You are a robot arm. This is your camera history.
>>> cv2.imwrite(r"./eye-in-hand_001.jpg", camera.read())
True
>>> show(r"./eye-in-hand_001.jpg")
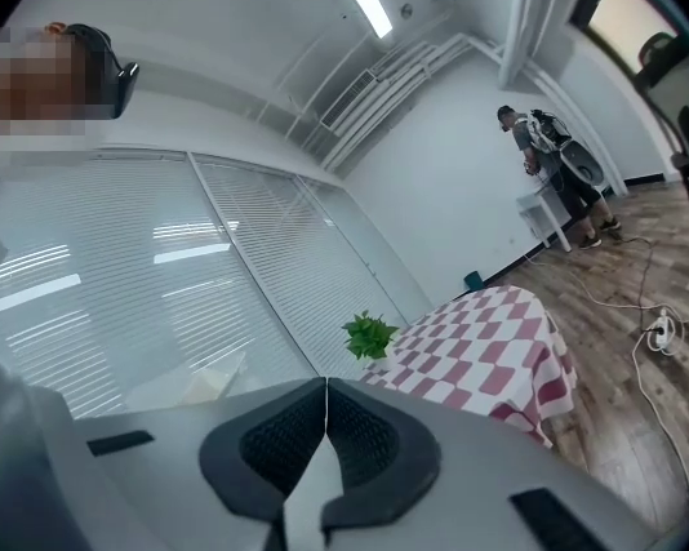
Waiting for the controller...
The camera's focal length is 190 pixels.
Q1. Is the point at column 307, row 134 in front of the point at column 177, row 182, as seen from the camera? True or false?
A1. False.

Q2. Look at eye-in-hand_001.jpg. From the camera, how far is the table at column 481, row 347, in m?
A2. 0.48

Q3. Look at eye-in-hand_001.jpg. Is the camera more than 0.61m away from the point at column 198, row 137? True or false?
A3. True.

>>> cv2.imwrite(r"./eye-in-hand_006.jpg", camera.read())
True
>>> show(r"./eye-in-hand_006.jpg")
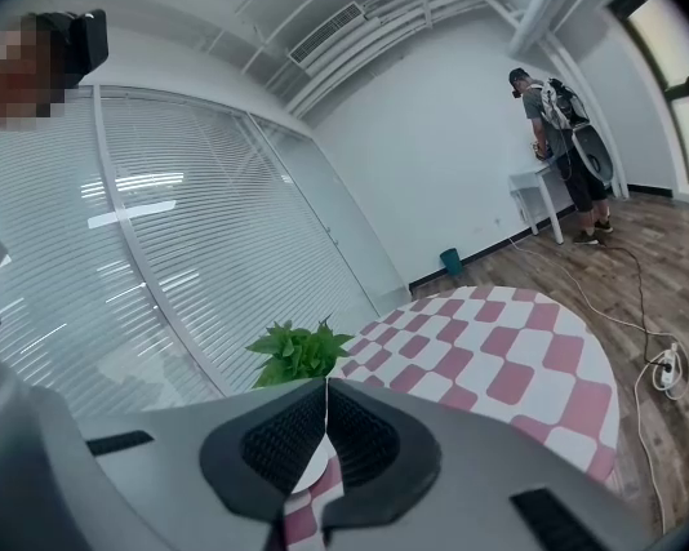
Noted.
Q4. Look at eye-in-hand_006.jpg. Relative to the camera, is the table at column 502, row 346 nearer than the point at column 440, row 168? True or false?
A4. True.

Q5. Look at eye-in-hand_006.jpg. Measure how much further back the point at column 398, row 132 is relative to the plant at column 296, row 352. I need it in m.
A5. 1.64

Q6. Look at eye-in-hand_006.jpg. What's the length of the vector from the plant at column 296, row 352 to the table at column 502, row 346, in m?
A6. 0.41

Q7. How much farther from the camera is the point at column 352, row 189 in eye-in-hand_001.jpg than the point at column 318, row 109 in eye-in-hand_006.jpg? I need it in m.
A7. 0.77

